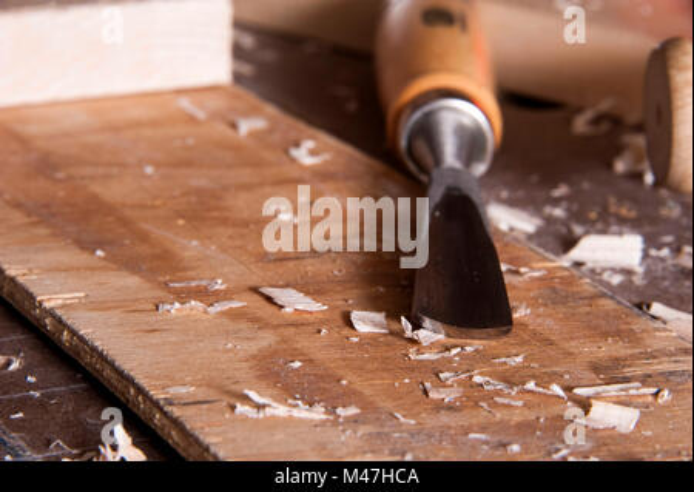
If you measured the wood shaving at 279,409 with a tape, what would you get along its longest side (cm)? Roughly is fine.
2 cm
